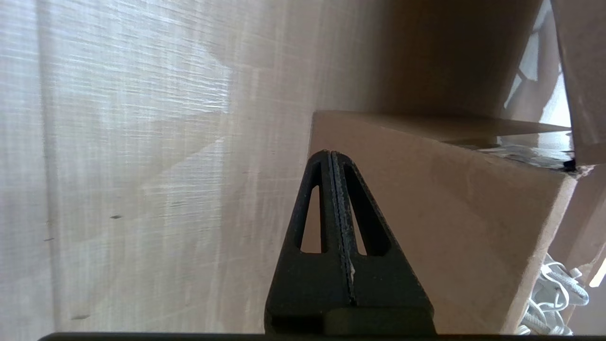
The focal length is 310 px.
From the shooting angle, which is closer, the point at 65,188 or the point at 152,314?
the point at 65,188

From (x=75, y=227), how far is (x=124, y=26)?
3.35 inches

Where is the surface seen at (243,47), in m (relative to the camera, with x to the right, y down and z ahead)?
(-0.029, -0.063, 0.152)

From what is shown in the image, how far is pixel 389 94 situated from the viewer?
228 mm

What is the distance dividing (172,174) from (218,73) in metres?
0.05

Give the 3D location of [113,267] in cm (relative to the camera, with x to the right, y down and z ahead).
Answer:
(-9.0, 4.5, 14.6)

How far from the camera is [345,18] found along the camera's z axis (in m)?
0.18

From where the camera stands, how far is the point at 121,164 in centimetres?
13.4

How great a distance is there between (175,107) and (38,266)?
0.09 meters

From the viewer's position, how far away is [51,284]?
0.431 feet

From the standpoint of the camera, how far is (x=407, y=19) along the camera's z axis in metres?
0.21

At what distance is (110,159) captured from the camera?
13.1 cm

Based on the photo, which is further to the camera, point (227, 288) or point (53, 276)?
point (227, 288)

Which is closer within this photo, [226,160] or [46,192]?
[46,192]

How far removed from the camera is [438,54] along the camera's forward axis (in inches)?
9.62

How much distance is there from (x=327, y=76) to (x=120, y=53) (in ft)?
0.36

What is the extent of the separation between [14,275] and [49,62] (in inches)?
3.33

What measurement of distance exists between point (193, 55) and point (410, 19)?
6.01 inches

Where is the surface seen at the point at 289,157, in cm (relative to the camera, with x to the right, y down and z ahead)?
(-0.7, -1.0, 19.2)

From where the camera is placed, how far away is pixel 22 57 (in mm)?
105

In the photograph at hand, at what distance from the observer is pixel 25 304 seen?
0.418 feet
